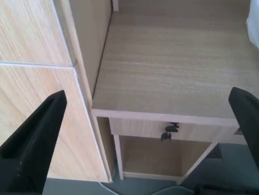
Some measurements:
How far off is pixel <91, 98> from whoever took this picture? Tell me briefly.
=> Approximately 42.0 cm.
How far off is pixel <217, 117> from whoever took this picture? Tell me briefly.
=> Approximately 41.2 cm.
How far off is the small lock seen at <169, 130> from whoever took this picture? Tell me briefly.
=> Approximately 46.0 cm.
How far off is pixel <67, 64> from whoever took this picture? Tell me briefly.
=> Approximately 32.2 cm.
How far off is pixel <121, 188> from whoever took this picture? Tell me briefly.
=> Approximately 101.0 cm.
How far off is pixel <256, 148> from whoever took this picture? Tell me briefly.
=> Approximately 10.4 cm.
Camera distance of pixel <139, 182>? Tell me briefly.
=> I'd estimate 102.5 cm.
